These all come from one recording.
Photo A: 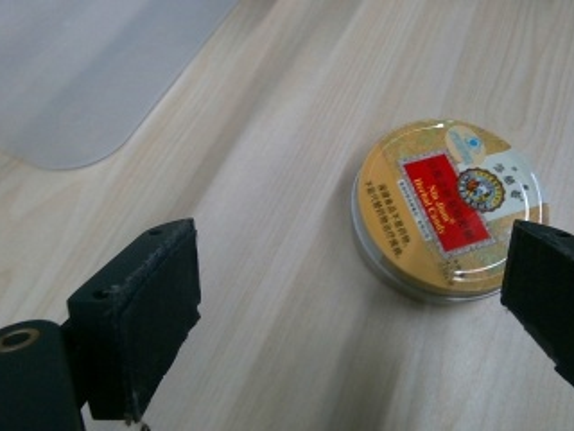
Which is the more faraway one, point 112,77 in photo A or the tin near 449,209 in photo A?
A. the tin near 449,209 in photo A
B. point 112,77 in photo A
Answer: B
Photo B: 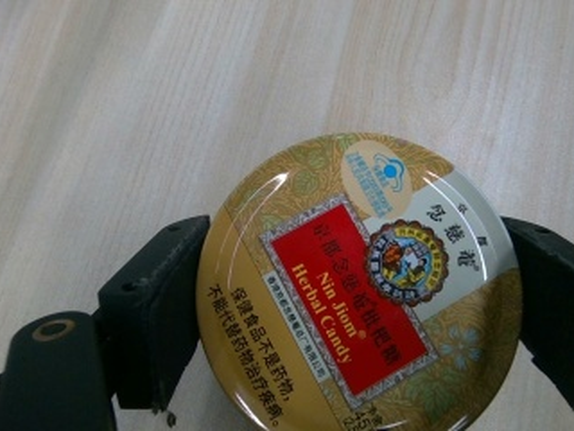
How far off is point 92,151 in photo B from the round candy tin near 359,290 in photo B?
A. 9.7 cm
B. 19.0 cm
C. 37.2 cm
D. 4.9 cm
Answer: A
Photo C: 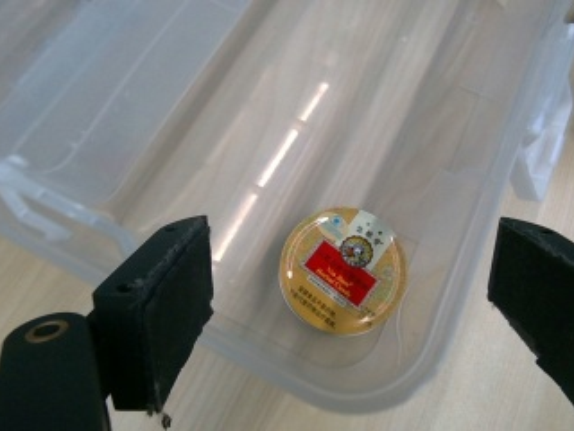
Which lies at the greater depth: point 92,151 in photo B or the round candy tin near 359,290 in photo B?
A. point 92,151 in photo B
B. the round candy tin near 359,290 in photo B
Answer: A
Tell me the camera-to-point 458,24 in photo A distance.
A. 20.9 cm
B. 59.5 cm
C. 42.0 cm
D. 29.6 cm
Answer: A
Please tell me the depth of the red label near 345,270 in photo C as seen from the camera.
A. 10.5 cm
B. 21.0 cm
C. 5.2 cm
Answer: B
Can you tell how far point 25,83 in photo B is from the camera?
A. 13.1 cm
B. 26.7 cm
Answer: A
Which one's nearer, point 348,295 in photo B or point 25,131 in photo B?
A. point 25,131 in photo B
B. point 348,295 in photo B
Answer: B
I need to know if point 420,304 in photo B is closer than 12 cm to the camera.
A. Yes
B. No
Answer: A
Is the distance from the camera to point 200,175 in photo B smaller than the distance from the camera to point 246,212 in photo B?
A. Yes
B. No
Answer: B
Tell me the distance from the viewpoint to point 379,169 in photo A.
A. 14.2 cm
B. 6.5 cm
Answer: A
